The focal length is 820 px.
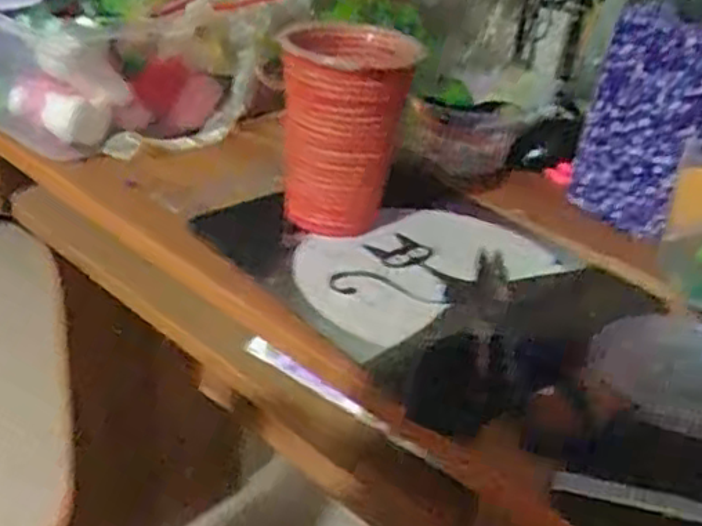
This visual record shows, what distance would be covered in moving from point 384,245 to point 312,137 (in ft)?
0.290

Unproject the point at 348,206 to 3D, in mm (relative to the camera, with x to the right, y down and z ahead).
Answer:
(-1, -37, 538)

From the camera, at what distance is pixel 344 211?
54.0 cm

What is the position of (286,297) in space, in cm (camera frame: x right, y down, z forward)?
(-3.8, 2.0, 48.3)

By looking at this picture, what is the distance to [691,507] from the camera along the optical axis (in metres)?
0.349

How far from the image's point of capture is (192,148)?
25.44 inches

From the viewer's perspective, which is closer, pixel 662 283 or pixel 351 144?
pixel 351 144

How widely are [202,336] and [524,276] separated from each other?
9.20 inches

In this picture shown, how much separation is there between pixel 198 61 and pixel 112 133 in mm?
102

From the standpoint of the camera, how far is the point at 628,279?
553 millimetres

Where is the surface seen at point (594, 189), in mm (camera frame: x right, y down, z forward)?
(180, -54, 613)

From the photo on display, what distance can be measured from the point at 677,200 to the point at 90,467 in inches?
36.39

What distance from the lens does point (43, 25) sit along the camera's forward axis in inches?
22.11

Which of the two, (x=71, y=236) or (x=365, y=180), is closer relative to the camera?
(x=365, y=180)

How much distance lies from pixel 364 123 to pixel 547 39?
1.153 ft

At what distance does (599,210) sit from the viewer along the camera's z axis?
0.622 meters

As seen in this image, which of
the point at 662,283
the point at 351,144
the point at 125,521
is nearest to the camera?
the point at 351,144

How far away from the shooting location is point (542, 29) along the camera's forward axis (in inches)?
29.82

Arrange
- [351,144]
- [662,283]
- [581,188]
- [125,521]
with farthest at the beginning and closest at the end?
1. [125,521]
2. [581,188]
3. [662,283]
4. [351,144]

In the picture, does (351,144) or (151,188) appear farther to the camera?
(151,188)

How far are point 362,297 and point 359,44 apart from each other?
17.2 centimetres

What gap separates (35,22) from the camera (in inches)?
22.07

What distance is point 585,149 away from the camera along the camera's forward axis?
62.1 centimetres
